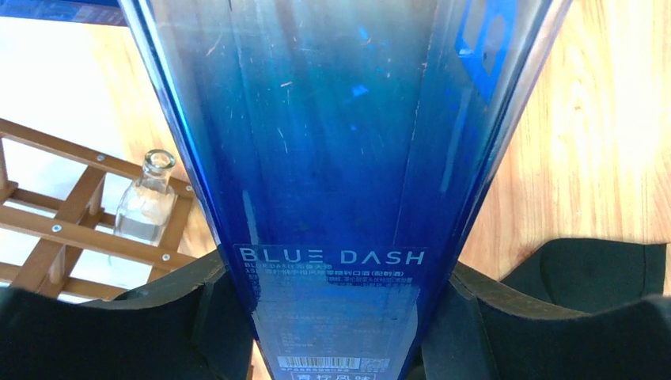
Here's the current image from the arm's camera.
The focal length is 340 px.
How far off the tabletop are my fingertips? 13.1 cm.
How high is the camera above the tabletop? 23.9 cm.
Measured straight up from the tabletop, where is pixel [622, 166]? 0.0 cm.
